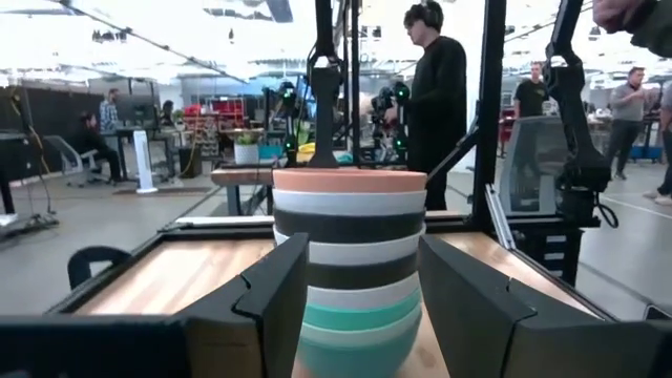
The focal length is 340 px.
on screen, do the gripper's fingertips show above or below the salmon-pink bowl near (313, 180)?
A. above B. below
B
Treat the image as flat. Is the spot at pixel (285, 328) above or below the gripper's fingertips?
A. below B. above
A
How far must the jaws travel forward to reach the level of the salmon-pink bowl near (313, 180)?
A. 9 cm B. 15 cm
B
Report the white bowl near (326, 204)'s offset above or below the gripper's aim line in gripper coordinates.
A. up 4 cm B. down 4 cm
B
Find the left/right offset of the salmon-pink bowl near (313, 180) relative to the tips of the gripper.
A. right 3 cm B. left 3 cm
B
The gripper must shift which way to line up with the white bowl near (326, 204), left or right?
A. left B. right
A
